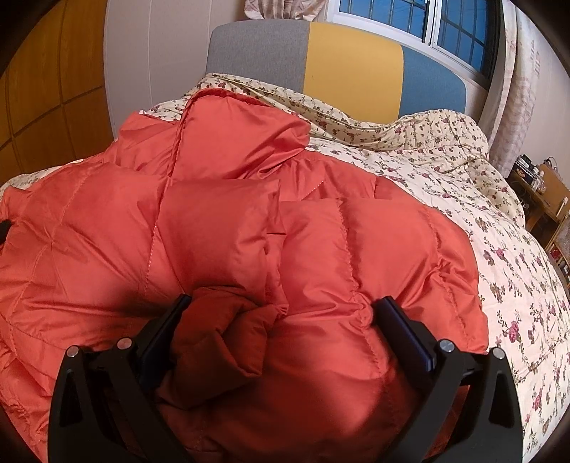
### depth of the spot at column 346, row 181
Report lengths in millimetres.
about 169 millimetres

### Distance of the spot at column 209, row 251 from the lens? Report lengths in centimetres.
about 10 centimetres

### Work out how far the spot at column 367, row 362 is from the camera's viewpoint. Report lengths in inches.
about 3 inches

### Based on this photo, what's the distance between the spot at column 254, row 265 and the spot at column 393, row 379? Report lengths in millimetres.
about 81 millimetres

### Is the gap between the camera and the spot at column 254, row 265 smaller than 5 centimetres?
no

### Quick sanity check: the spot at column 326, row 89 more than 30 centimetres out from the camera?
yes

